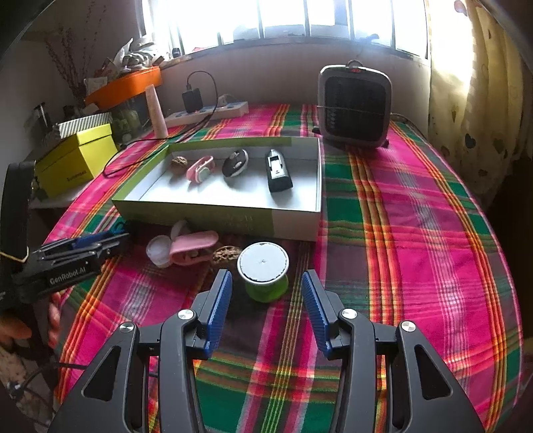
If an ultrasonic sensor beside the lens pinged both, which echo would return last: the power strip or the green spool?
the power strip
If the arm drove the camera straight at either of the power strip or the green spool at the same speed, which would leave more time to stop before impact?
the power strip
